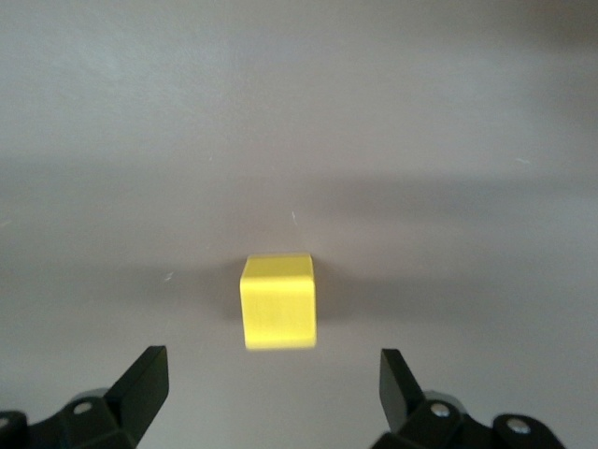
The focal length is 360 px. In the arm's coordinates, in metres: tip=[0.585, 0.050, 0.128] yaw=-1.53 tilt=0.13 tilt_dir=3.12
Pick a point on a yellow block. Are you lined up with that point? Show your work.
Yellow block: at (277, 281)
Going straight down, the gripper lands at: (284, 285)
Offset right in the picture ≈ -0.005 m
Offset up in the picture ≈ 0.003 m
Picture right, in the arm's axes = (cos(yaw), sin(yaw)) = (cos(-1.53), sin(-1.53)) = (0.041, -0.999)
Picture up, in the arm's axes = (-sin(yaw), cos(yaw)) = (0.999, 0.041)
Move = offset right · picture right + offset up · picture up = -0.005 · (0.041, -0.999) + 0.003 · (0.999, 0.041) = (0.003, 0.005) m
New position = tip + move = (0.585, 0.050) + (0.003, 0.005) = (0.588, 0.055) m
Distance to move = √(0.003² + 0.005²) = 0.006 m
Lined up (within 0.02 m)? 0.006 < 0.02, so yes
